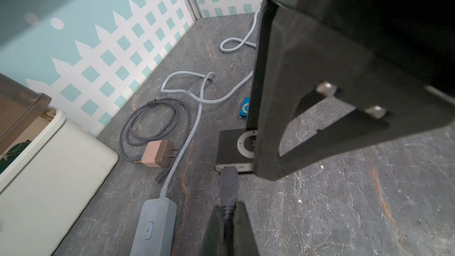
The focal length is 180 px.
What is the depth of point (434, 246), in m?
0.169
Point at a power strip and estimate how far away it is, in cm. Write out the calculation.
Location: (150, 253)
Edges: (134, 235), (171, 244)
Size in the image = √((171 - 134)² + (244 - 235)²) = 38 px
Actual size ≈ 4.9 cm
Depth = focal length × actual size / size in the image = 180 × 4.9 / 38 = 23.2 cm
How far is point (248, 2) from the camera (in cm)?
59.4
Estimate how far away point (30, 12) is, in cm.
34.5
